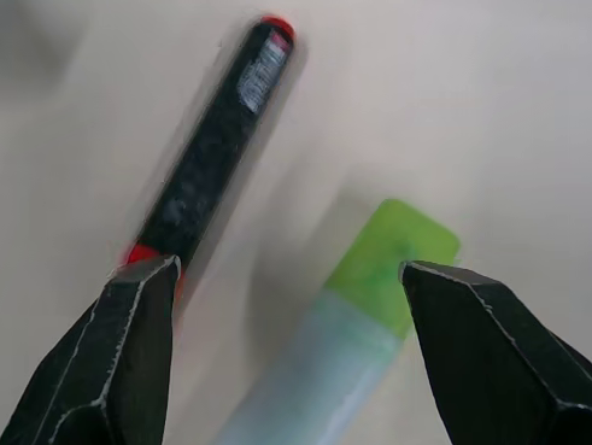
Comparing how far the point at [311, 370] and the point at [299, 35] are from the camera, the nearer is the point at [311, 370].
Comparing how far the highlighter located at [339, 343] and the point at [239, 181] are from the camera, the nearer is the highlighter located at [339, 343].
Comparing how far the point at [230, 170] and the point at [533, 403] are from the camera, the nearer is the point at [533, 403].
In this image, the depth of the marker located at [215, 147] is roughly 0.15 meters.
